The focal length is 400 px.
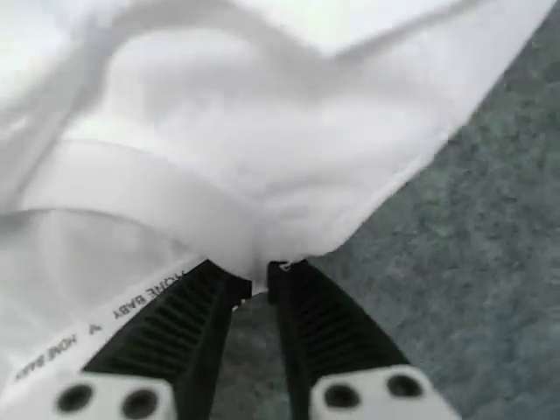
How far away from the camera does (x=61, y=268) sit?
121mm

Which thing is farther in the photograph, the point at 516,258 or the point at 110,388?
the point at 516,258

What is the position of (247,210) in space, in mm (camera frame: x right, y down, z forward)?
(-8, 1, 109)

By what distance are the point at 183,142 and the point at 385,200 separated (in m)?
0.058

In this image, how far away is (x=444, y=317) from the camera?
12.9cm

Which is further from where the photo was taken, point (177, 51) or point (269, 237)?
point (269, 237)

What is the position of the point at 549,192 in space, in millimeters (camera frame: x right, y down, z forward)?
(76, -4, 110)

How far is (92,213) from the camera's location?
0.368 ft

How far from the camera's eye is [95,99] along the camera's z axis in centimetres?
9.9

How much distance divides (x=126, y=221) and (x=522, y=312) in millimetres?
126

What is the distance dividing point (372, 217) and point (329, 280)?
22 mm

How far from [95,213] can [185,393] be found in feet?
0.191

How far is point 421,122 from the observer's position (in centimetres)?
9.8

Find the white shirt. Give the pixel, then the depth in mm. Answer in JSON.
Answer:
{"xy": [218, 131], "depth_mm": 100}

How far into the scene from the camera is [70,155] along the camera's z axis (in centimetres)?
10.5

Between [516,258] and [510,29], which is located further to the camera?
[516,258]

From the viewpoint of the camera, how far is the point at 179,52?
9.2cm

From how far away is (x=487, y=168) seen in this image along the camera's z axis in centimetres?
10.8
